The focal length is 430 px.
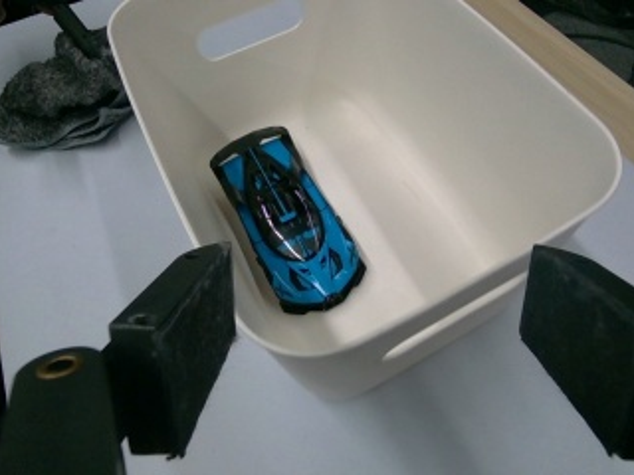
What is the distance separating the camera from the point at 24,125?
15.59 inches

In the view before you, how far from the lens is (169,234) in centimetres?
36.2

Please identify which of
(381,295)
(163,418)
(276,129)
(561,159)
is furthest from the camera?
(276,129)

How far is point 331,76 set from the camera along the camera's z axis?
15.09 inches

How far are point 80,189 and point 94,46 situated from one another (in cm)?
12.5

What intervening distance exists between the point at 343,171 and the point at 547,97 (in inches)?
7.33

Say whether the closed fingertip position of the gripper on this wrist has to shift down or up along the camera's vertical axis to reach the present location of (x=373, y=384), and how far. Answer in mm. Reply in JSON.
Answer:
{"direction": "down", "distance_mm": 88}

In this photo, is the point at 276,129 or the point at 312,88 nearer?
the point at 276,129

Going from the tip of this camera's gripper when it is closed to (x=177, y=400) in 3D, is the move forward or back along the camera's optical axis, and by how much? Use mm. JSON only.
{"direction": "back", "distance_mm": 43}

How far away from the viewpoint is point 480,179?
0.998ft

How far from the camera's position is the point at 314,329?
0.309 meters

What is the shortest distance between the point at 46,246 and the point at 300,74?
257 millimetres

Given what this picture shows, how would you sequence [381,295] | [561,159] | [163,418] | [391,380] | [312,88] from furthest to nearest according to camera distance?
[312,88] > [381,295] > [391,380] > [561,159] > [163,418]

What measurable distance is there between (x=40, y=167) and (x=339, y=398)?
34.7cm

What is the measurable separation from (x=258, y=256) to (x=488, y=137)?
6.95 inches

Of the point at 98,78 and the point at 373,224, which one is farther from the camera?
the point at 98,78

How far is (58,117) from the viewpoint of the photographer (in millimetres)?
410

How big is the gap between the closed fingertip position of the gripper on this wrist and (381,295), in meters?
0.211

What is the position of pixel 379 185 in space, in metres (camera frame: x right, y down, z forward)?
(0.053, -0.044, 0.362)

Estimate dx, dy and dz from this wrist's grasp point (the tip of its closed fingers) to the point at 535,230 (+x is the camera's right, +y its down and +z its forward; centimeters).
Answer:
(12.6, -1.1, 15.6)

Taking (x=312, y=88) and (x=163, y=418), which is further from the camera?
(x=312, y=88)

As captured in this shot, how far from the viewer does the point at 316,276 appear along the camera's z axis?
300mm

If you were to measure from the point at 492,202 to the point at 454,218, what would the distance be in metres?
0.038

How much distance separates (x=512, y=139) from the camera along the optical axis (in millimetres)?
256

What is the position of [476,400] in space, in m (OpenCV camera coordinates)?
(0.104, 0.106, 0.274)

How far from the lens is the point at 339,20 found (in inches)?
13.38

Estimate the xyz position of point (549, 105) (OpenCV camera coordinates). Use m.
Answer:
(0.121, -0.069, 0.218)
